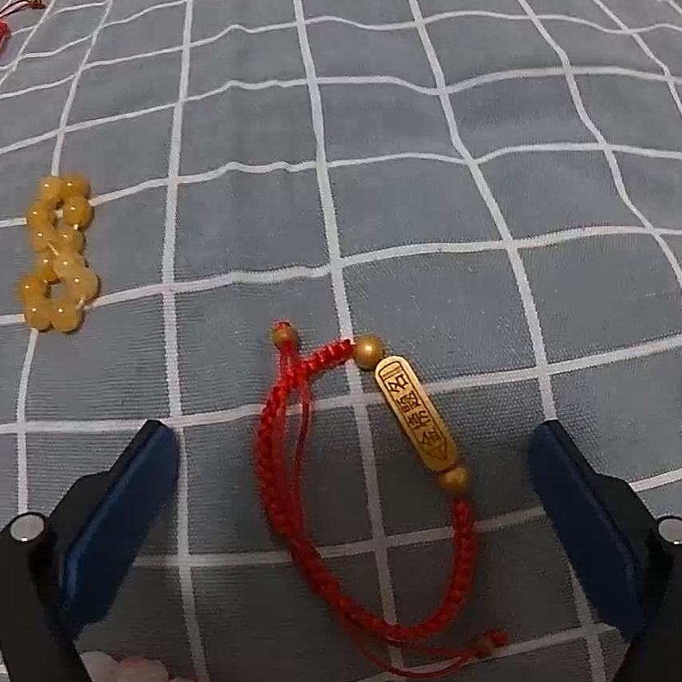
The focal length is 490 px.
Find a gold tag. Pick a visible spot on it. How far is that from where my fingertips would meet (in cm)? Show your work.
Where the fingertips would meet: at (363, 432), depth ≈ 12.9 cm
Gold tag: at (404, 392), depth ≈ 11.1 cm
Forward = object depth − fingertip depth = 11.1 − 12.9 = -1.8 cm
Right of the fingertips ≈ 0.9 cm
Down from the fingertips ≈ -1.5 cm
Distance = √(forward² + right² + down²) = √((-1.8)² + 0.9² + (-1.5)²) = 2.5 cm
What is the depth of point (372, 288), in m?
0.128
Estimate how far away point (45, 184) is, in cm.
14.1
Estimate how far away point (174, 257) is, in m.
0.132
